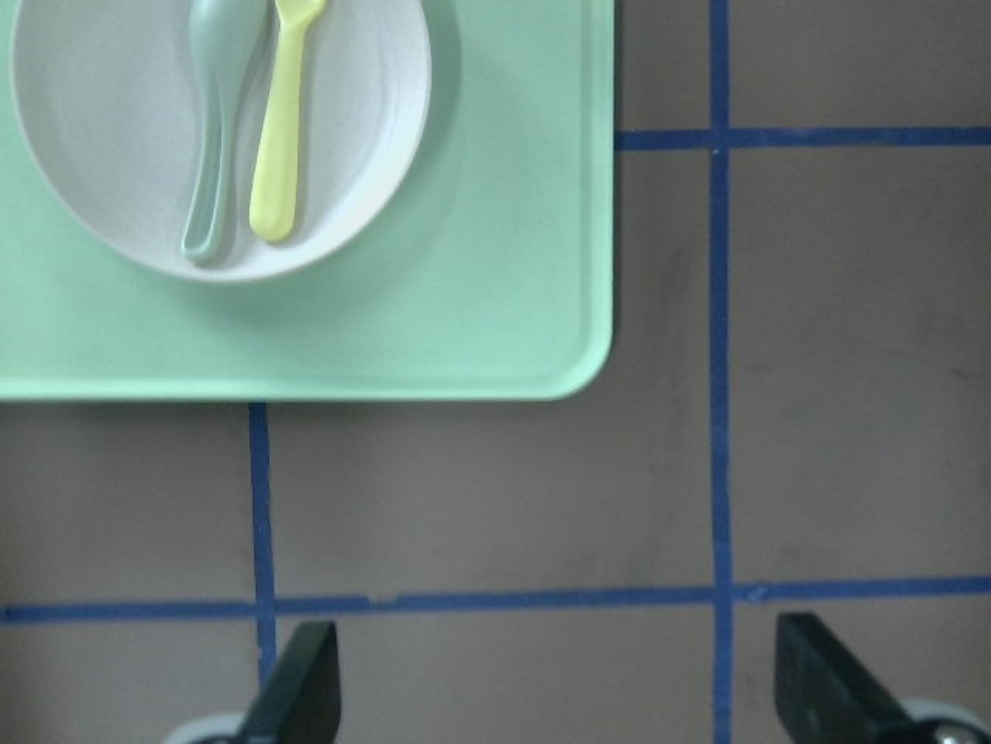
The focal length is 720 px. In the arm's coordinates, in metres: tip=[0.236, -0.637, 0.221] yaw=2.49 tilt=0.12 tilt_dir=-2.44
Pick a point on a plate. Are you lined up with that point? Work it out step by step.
Plate: pixel (101, 68)
Where the gripper would land: (515, 486)
Gap right in the picture: about -0.203 m
Gap up in the picture: about 0.218 m
Picture right, in the arm's axes = (cos(yaw), sin(yaw)) = (cos(2.49), sin(2.49)) = (-0.795, 0.606)
Picture up, in the arm's axes = (-sin(yaw), cos(yaw)) = (-0.606, -0.795)
Move = gap right * picture right + gap up * picture up = -0.203 * (-0.795, 0.606) + 0.218 * (-0.606, -0.795) = (0.029, -0.296) m
Goal = tip + move = (0.236, -0.637) + (0.029, -0.296) = (0.265, -0.933) m
Distance to move = sqrt(0.029^2 + (-0.296)^2) = 0.297 m
Lined up (within 0.02 m)? 0.297 >= 0.02, so no
